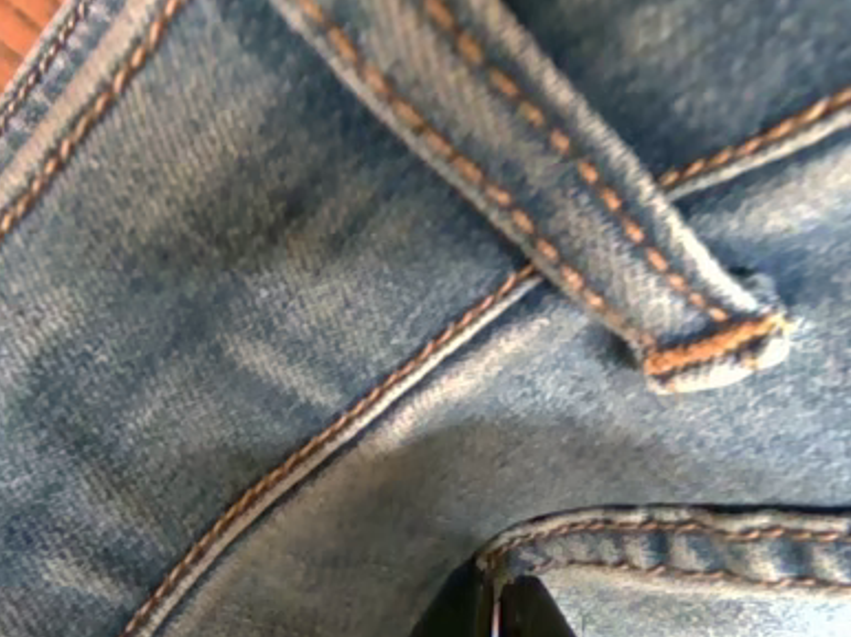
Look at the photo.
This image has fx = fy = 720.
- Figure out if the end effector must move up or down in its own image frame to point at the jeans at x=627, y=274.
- up
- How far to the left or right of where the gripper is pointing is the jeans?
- right by 0.6 inches
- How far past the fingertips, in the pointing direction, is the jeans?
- 0.2 inches
